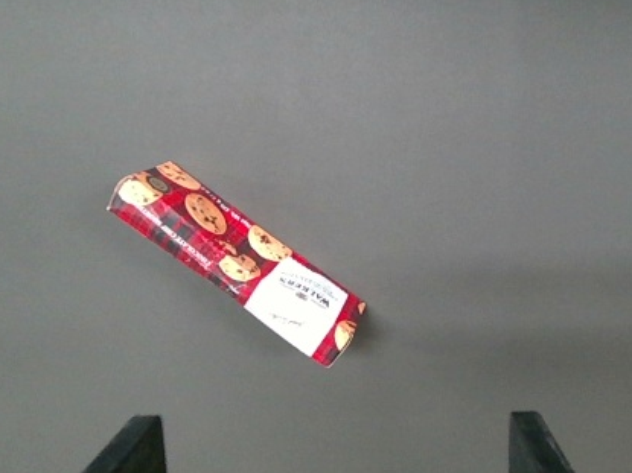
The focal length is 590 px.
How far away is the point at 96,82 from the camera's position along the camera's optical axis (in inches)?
21.64

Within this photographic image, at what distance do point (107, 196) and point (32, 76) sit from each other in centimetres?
12.4

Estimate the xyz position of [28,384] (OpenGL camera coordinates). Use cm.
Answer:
(-28.2, -14.6, -61.4)

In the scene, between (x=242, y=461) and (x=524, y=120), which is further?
(x=242, y=461)

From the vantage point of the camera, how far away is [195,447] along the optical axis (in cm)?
61.2

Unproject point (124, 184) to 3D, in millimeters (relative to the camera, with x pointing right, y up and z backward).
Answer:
(-156, 43, -503)

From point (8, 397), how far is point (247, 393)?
0.783 ft

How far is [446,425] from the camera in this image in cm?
58.4

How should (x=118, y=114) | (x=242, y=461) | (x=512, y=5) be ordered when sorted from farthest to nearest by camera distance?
(x=242, y=461)
(x=118, y=114)
(x=512, y=5)

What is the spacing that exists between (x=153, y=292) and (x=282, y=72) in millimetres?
241

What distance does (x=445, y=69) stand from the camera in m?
0.514

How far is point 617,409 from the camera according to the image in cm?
56.2

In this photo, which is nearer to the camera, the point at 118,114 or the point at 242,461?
the point at 118,114

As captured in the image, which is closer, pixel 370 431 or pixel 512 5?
pixel 512 5

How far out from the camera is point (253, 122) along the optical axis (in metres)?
0.542

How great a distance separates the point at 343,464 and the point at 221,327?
187mm

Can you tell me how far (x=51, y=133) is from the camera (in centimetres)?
56.3

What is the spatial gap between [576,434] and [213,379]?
372mm

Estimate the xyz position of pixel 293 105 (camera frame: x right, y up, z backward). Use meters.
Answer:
(-0.020, 0.118, -0.536)

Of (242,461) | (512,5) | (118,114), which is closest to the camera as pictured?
(512,5)

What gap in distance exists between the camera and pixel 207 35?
1.745 feet

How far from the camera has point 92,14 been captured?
0.539 metres

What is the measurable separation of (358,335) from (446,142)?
0.205 meters
